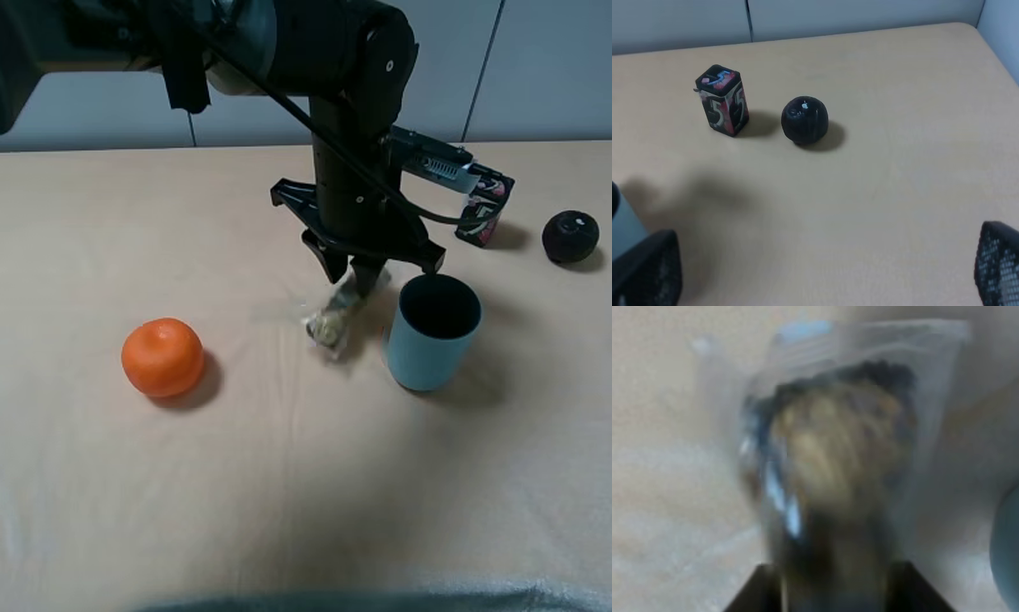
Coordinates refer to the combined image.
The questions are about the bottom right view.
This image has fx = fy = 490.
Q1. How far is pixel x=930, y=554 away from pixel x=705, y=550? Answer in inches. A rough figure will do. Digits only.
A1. 3

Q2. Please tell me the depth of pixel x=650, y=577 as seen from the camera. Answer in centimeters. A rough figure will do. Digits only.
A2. 18

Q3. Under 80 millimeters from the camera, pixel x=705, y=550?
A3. No

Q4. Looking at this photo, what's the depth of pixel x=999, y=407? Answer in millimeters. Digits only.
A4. 171

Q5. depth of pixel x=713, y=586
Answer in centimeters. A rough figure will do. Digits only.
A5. 18

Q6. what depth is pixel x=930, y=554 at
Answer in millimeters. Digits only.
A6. 184

